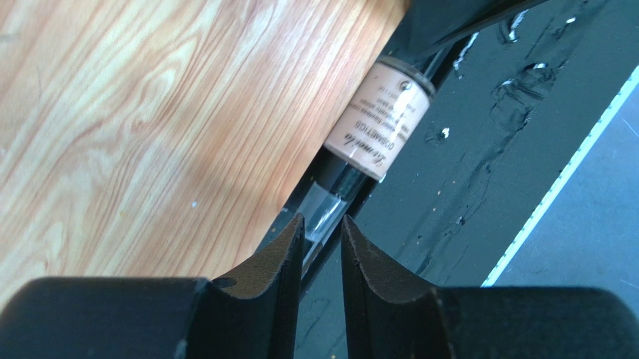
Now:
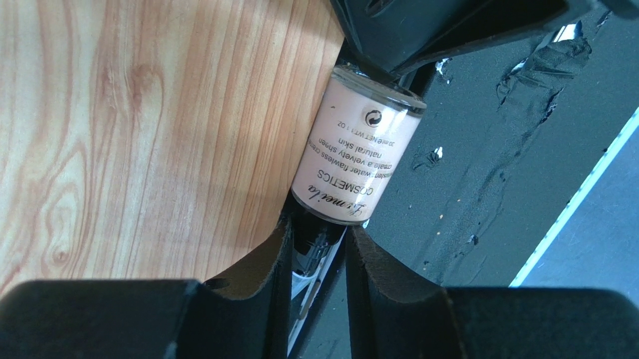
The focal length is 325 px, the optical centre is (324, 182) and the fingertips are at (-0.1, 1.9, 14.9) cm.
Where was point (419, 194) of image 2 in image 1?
[426, 164]
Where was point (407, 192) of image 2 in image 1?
[417, 159]
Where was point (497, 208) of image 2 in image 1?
[482, 197]
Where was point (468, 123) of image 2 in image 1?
[468, 115]
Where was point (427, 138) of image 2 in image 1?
[439, 118]
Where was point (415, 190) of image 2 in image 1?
[423, 160]
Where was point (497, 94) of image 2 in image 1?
[491, 99]
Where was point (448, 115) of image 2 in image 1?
[455, 104]
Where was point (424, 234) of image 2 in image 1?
[423, 206]
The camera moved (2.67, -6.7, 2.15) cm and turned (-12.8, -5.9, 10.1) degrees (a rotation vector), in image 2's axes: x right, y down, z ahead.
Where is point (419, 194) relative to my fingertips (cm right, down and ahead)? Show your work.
Same point in image 1: (426, 164)
Lens distortion: small
Without the rotation = (426, 164) rotated by (12.8, 5.9, -10.1) degrees = (458, 64)
Shift in y = 64 − 194 = -130 px
Pixels from centre = 64 − 182 = -118 px
Depth = (focal length × move down − pixels from centre × move ahead) ÷ shift = (325 × (-6.7) − (-118) × 2.15) ÷ (-130) = (-2177.5 − (-253.7)) ÷ (-130) = -1923.8 ÷ (-130) = 14.8 cm
Right of the camera = (x − centre x) × depth ÷ focal length = (419 − 324) × 14.8 ÷ 325 = 4.3 cm
Down from the camera = (y − centre y) × depth ÷ focal length = (194 − 182) × 14.8 ÷ 325 = 0.5 cm
From the fingertips = (right, down, depth) − fingertips = (4.3, 0.5, 14.8) − (-0.1, 1.9, 14.9) = (4.4, -1.4, -0.1) cm
Would closing now pinch that exact spot? maybe
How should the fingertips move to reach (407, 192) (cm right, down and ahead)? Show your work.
Same point in image 1: (417, 159)
Lens distortion: small
Without the rotation = (417, 159) rotated by (12.8, 5.9, -10.1) degrees = (447, 61)
Shift in y = 61 − 192 = -131 px
Pixels from centre = 61 − 182 = -121 px
Depth = (focal length × move down − pixels from centre × move ahead) ÷ shift = (325 × (-6.7) − (-121) × 2.15) ÷ (-131) = (-2177.5 − (-260.15)) ÷ (-131) = -1917.35 ÷ (-131) = 14.6 cm
Right of the camera = (x − centre x) × depth ÷ focal length = (407 − 324) × 14.6 ÷ 325 = 3.7 cm
Down from the camera = (y − centre y) × depth ÷ focal length = (192 − 182) × 14.6 ÷ 325 = 0.4 cm
From the fingertips = (right, down, depth) − fingertips = (3.7, 0.4, 14.6) − (-0.1, 1.9, 14.9) = (3.8, -1.5, -0.3) cm
Would closing now pinch that exact spot? maybe
